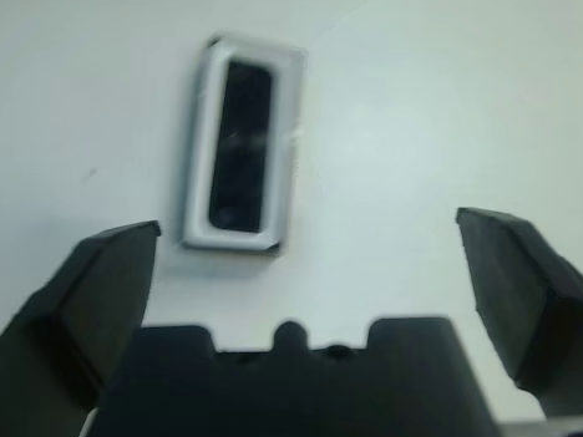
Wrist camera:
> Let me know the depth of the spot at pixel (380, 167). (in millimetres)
The depth is 216 mm.
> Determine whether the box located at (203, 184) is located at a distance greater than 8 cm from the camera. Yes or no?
yes
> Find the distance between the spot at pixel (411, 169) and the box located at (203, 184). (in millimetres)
Roughly 124 mm in a straight line.
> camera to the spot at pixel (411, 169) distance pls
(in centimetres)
I'd estimate 22.1 cm.
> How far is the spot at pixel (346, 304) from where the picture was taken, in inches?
7.7 in or so.
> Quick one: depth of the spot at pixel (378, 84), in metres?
Approximately 0.225 m.
